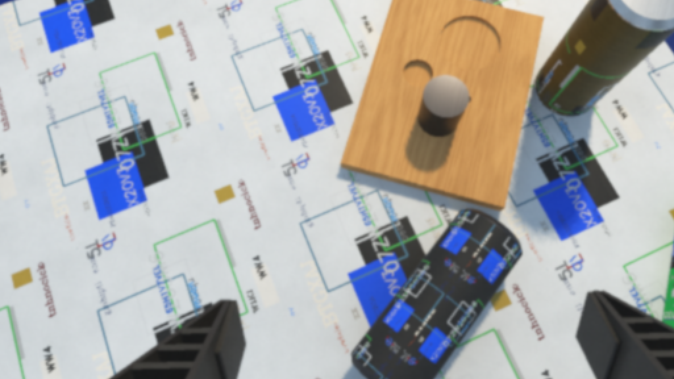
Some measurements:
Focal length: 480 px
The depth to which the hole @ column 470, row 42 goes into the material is 0.004 m.
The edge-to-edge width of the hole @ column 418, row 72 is 0.025 m.
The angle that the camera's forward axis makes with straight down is 15 deg.
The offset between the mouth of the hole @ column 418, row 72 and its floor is 0.006 m.
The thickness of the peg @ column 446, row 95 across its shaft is 0.034 m.
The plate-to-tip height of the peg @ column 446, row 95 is 0.040 m.
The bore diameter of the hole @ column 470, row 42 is 0.052 m.
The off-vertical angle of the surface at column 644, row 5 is 90 deg.
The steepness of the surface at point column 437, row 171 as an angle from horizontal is 0 deg.
